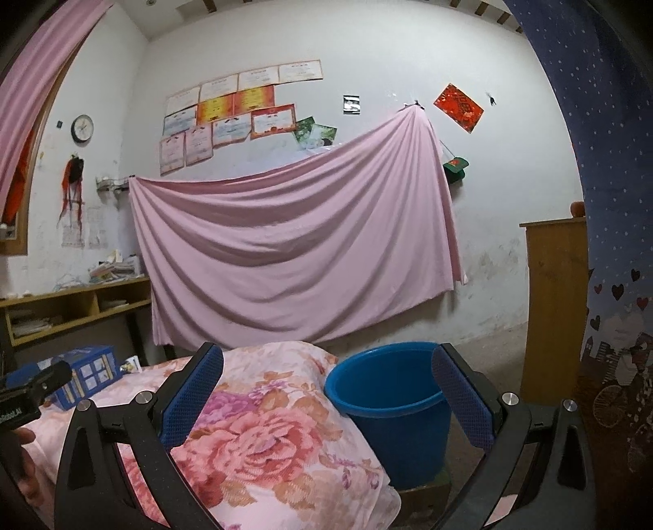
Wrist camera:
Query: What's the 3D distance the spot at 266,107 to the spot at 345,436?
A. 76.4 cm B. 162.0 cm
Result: B.
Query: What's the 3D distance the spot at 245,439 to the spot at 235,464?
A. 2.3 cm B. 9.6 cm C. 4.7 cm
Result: C.
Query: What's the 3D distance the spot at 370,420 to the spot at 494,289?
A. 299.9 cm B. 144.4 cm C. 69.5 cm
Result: B.
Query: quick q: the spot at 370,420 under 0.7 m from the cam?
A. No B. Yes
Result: B.
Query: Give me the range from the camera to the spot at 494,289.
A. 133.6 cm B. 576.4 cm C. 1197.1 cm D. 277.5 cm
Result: A.
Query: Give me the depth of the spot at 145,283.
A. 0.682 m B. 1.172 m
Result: B.
